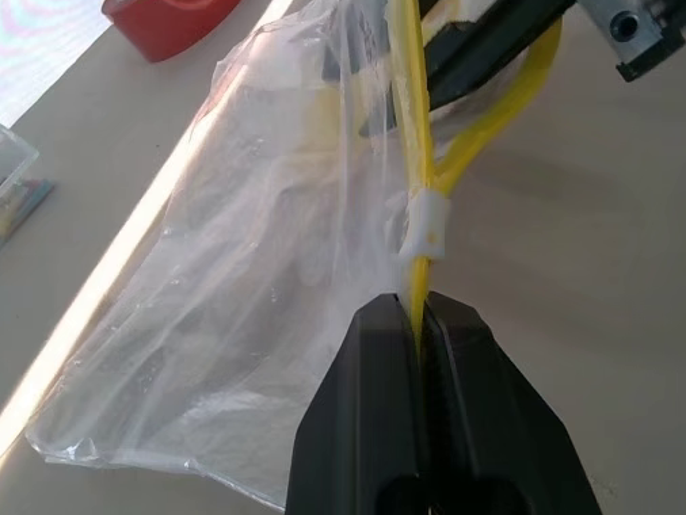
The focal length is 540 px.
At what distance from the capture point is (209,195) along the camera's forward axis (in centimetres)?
24.6

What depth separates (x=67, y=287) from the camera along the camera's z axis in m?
0.29

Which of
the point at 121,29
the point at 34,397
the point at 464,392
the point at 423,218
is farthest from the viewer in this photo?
the point at 121,29

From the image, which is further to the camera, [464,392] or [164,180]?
[164,180]

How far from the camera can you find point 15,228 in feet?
1.24

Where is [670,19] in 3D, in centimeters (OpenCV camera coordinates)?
(6.6, -4.8, 10.6)

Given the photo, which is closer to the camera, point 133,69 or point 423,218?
point 423,218

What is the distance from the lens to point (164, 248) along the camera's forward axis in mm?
248

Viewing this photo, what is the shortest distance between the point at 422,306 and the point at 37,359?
240 mm

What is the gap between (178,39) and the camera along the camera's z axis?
411 mm

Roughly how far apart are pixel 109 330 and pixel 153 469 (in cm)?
8.5

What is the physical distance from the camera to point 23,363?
264mm

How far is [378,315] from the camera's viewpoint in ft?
0.27

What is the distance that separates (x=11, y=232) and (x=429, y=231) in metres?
0.38

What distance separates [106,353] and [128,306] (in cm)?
2.5

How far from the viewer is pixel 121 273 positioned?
26.5 centimetres

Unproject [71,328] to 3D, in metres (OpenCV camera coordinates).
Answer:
(-0.131, 0.035, 0.260)

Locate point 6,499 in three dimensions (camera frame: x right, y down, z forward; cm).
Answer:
(-12.9, 9.3, 20.5)

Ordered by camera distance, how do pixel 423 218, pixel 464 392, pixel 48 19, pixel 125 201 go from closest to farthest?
pixel 464 392, pixel 423 218, pixel 125 201, pixel 48 19

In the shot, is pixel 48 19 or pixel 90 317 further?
pixel 48 19

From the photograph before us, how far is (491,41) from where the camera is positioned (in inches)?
5.40

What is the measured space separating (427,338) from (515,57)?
0.308 feet

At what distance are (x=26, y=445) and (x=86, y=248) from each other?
119 millimetres
